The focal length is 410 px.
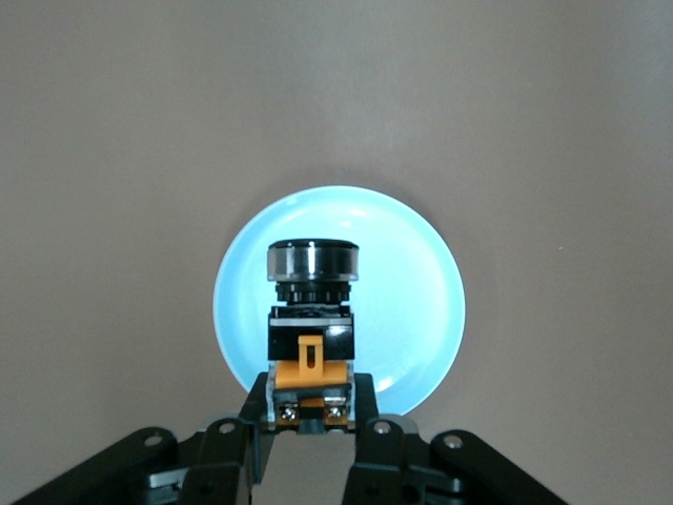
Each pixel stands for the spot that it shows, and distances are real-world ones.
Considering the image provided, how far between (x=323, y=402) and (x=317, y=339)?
22 mm

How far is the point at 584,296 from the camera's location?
0.32 meters

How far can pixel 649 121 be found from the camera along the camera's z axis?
30.0cm

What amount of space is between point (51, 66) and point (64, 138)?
53 mm

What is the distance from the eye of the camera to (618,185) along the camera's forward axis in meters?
0.31

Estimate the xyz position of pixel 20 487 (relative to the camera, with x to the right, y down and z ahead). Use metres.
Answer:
(-0.273, 0.198, 0.348)

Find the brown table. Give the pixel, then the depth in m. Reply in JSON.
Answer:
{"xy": [127, 126], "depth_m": 0.309}

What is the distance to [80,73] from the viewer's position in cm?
30.5

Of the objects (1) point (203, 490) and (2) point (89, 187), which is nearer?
(1) point (203, 490)

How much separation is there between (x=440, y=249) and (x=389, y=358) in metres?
0.09

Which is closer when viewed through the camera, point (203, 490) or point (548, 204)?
point (203, 490)

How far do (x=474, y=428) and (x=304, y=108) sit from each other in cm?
28.8

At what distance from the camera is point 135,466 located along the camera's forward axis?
0.326ft

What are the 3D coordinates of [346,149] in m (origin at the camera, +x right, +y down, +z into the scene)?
(0.005, -0.081, 0.308)

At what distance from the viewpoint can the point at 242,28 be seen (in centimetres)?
29.9

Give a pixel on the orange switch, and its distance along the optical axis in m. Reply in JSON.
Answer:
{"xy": [312, 337], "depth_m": 0.139}

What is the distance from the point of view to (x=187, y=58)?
0.30 meters

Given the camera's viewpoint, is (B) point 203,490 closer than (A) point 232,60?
Yes

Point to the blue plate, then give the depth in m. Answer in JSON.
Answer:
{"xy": [394, 300], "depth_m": 0.316}

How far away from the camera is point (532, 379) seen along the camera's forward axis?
326 millimetres
